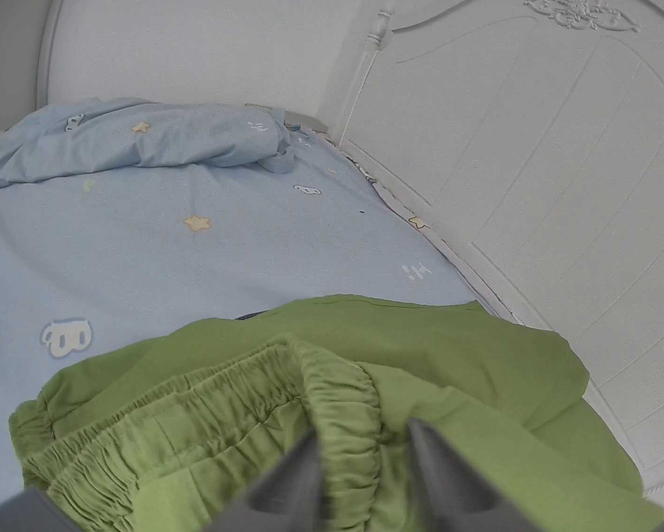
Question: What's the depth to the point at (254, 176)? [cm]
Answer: 44.1 centimetres

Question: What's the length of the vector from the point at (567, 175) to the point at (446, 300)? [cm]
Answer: 27.5 centimetres

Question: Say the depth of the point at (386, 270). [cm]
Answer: 32.7 centimetres

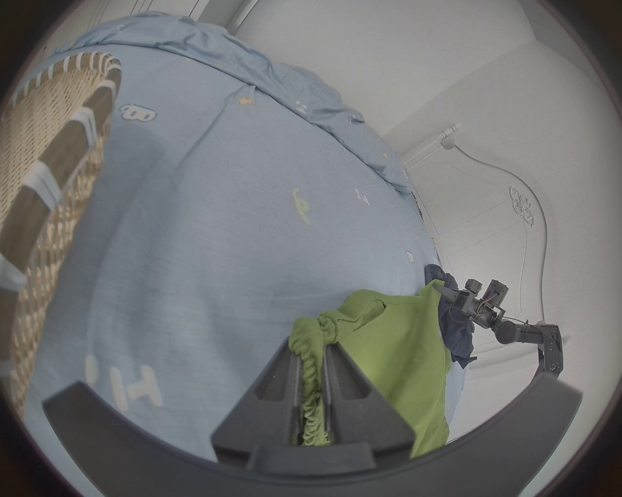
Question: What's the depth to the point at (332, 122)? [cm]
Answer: 40.3 centimetres

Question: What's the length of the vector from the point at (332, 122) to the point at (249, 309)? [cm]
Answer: 50.3 centimetres

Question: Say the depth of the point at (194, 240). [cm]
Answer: 10.8 centimetres

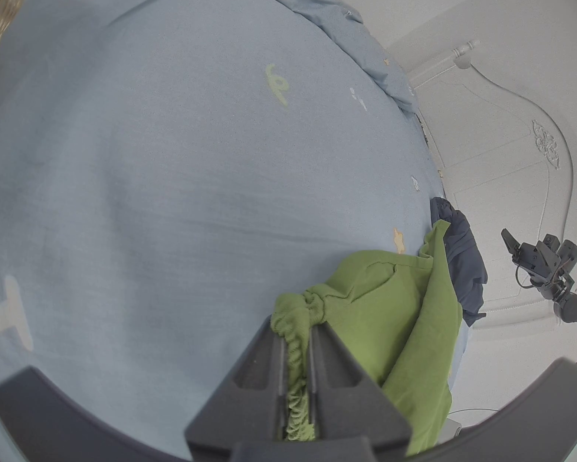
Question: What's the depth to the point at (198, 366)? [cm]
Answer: 6.9 centimetres

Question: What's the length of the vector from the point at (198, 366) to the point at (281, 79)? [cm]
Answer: 21.7 centimetres

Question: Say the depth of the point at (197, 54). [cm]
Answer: 9.7 centimetres

